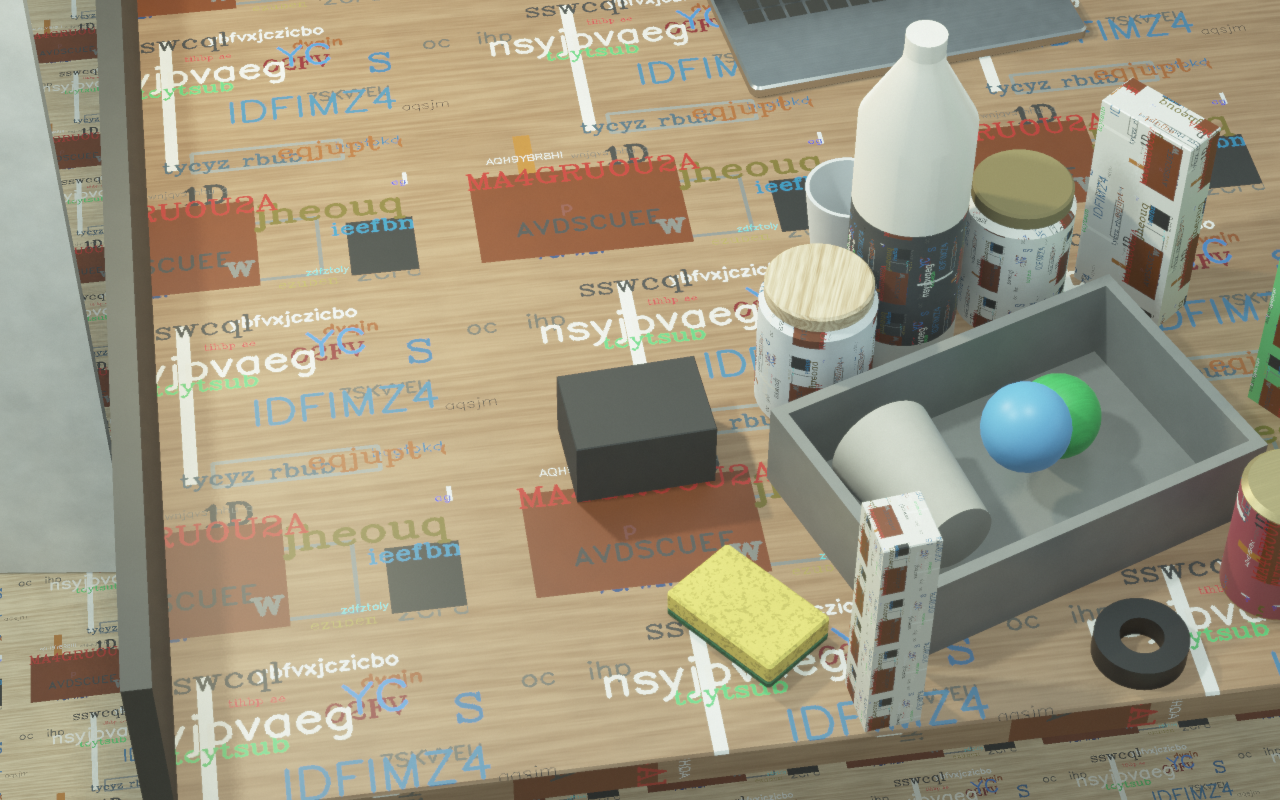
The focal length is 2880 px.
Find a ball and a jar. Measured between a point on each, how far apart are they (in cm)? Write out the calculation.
Ball: at (1026, 427), depth ≈ 206.7 cm
Jar: at (813, 323), depth ≈ 210.2 cm
Difference across the image ≈ 16.9 cm
Depth difference = 210.2 - 206.7 = 3.5 cm
Distance = √(difference across the image² + depth difference²) = √(16.9² + 3.5²) = 17.3 cm
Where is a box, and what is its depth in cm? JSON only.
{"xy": [892, 610], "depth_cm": 190.4}
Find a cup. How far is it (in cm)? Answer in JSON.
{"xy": [909, 464], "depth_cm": 206.4}
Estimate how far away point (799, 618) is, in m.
2.036
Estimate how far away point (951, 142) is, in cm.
205.9
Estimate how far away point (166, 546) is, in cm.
211.0
